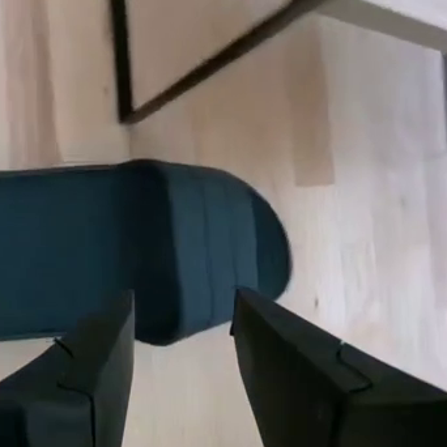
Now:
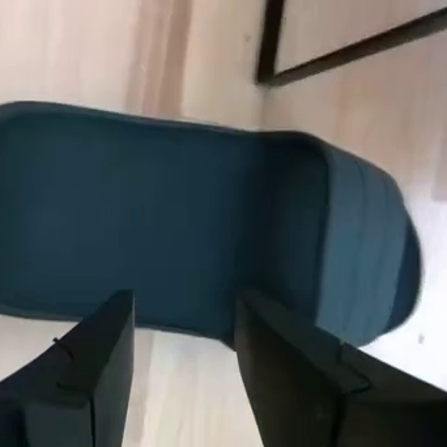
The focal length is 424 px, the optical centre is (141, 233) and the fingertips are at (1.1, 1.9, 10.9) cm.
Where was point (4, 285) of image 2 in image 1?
out of view
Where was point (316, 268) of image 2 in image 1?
[174, 260]
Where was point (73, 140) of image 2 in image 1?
out of view
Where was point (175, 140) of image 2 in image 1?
[51, 184]
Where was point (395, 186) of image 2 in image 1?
[241, 183]
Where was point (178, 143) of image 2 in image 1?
[54, 186]
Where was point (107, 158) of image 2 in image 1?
out of view
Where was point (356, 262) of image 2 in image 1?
[208, 249]
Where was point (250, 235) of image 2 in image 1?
[126, 246]
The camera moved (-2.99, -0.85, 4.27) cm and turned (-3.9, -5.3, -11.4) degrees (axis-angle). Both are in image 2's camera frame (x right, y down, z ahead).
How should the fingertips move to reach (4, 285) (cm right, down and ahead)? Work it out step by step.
Same point in image 1: out of view, so can't triangulate
Depth ≈ 13.6 cm
Right of the camera = (x - centre x) * depth / focal length = (4 - 141) * 13.6 / 424 = -4.4 cm
Down from the camera = (y - centre y) * depth / focal length = (285 - 233) * 13.6 / 424 = 1.7 cm
From the fingertips = (right, down, depth) - fingertips = (-4.4, 1.7, 13.6) - (1.1, 1.9, 10.9) = (-5.5, -0.2, 2.7) cm
If I closed now, would that point be between the fingertips? no
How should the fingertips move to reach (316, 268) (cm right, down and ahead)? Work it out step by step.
Same point in image 1: (174, 260)
Lens distortion: small
With the camera's turn undone = (174, 260) rotated by (3.9, 5.3, 11.4) degrees = (210, 241)
Shift in x = 210 - 316 = -106 px
Pixels from centre = 210 - 141 = 69 px
Depth = (focal length * move right - pixels from centre * move ahead) / shift = (424 * (-2.99) - 69 * 4.27) / (-106) = (-1267.76 - 294.63) / (-106) = -1562.39 / (-106) = 14.7 cm
Right of the camera = (x - centre x) * depth / focal length = (316 - 141) * 14.7 / 424 = 6.1 cm
Down from the camera = (y - centre y) * depth / focal length = (268 - 233) * 14.7 / 424 = 1.2 cm
From the fingertips = (right, down, depth) - fingertips = (6.1, 1.2, 14.7) - (1.1, 1.9, 10.9) = (5.0, -0.7, 3.8) cm
If I closed now, would that point be between the fingertips? no
